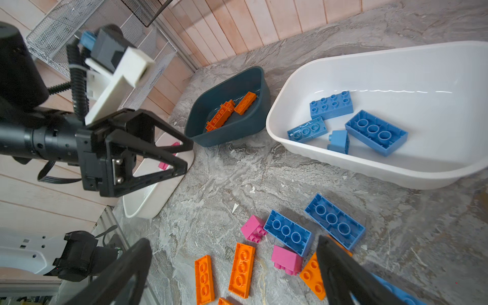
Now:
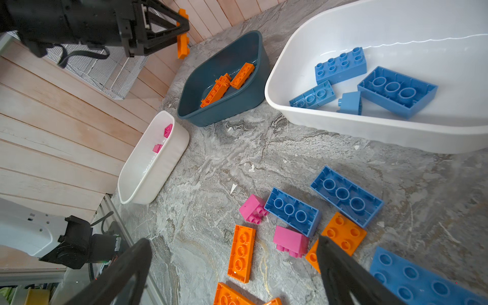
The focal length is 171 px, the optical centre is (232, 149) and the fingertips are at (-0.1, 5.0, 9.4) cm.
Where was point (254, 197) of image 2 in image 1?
[254, 218]
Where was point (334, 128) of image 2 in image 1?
[326, 160]
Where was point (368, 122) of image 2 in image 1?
[353, 160]
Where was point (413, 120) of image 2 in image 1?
[390, 160]
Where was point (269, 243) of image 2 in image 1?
[267, 261]
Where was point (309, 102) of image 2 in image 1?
[305, 134]
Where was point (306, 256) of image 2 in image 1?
[300, 274]
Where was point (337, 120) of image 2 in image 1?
[327, 156]
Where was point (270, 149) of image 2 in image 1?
[269, 173]
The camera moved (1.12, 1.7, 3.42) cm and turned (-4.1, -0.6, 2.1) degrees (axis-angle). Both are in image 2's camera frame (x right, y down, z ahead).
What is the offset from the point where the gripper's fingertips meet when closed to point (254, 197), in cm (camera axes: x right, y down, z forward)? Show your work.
Same point in image 1: (254, 218)
Lens distortion: small
With the camera's turn undone = (254, 218) rotated by (4.1, 0.6, -2.1) degrees = (257, 203)
Parallax in y = 203 − 197 = 6 px, too small to triangulate
Depth ≈ 24.5 cm
Right of the camera ≈ 3.2 cm
Down from the camera ≈ 6.5 cm
From the fingertips = (right, down, depth) − fingertips = (3.2, 6.5, 24.5) − (-0.1, 5.0, 9.4) = (3.3, 1.5, 15.1) cm
Between the fingers? no
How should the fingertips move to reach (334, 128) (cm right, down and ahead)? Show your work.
Same point in image 1: (326, 160)
Lens distortion: small, but non-square pixels can throw off triangulation
Depth ≈ 22.0 cm
Right of the camera ≈ 13.3 cm
Down from the camera ≈ -2.5 cm
From the fingertips = (right, down, depth) − fingertips = (13.3, -2.5, 22.0) − (-0.1, 5.0, 9.4) = (13.4, -7.5, 12.6) cm
Between the fingers? no
